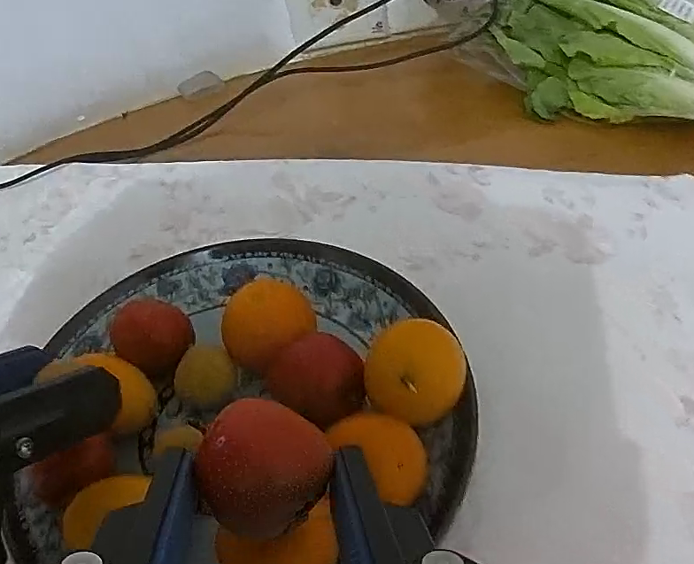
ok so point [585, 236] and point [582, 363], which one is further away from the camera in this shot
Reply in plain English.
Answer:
Point [585, 236] lies farther out.
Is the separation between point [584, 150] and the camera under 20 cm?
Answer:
No.
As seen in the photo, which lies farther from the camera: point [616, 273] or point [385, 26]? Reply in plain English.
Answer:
Point [385, 26] is further away.
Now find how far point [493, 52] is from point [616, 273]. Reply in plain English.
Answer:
They're about 21.1 cm apart.
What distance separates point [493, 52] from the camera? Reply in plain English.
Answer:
Looks like 36.6 cm.
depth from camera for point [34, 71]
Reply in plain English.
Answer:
I'd say 38.9 cm.
